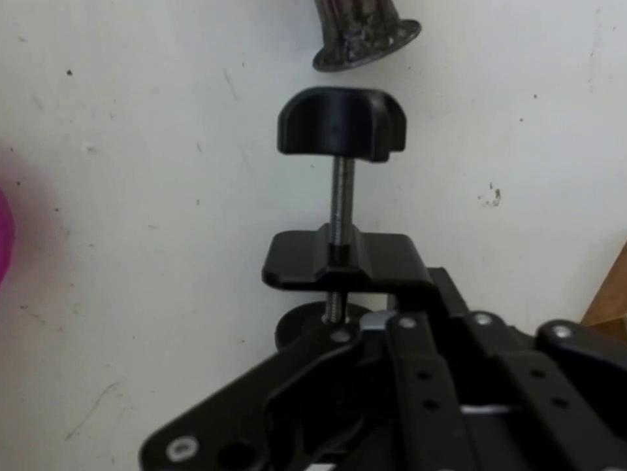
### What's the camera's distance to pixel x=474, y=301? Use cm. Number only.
23.0

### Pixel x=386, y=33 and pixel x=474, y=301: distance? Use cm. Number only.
13.2

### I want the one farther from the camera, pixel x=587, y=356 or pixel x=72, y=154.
pixel x=72, y=154

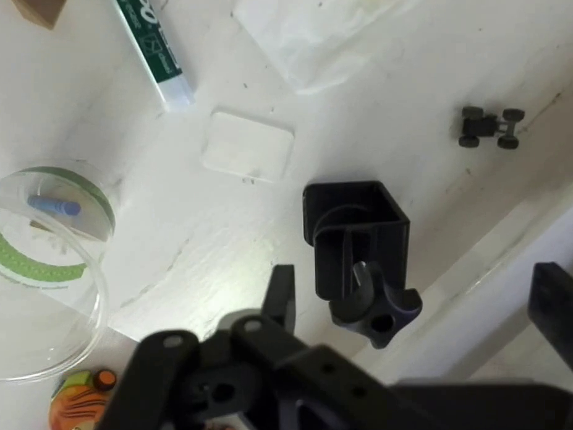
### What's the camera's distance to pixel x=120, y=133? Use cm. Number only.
28.0

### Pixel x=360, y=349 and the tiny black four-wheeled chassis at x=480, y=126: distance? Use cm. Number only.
19.6

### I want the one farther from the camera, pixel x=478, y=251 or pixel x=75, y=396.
pixel x=75, y=396

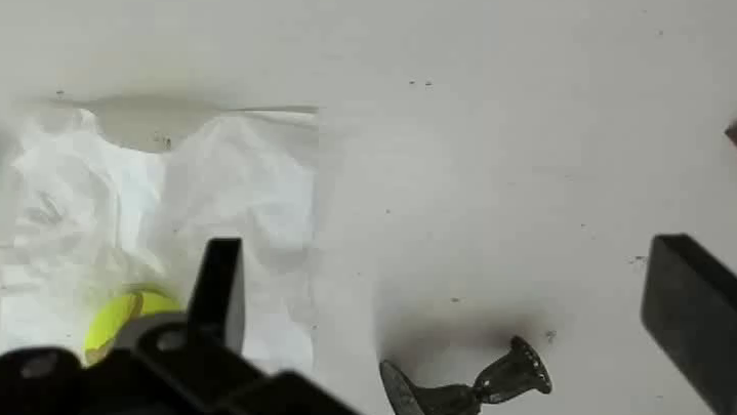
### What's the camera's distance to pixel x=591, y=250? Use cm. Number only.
49.5

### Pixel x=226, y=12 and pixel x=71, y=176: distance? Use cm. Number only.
12.9

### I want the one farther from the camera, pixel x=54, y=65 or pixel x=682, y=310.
pixel x=54, y=65

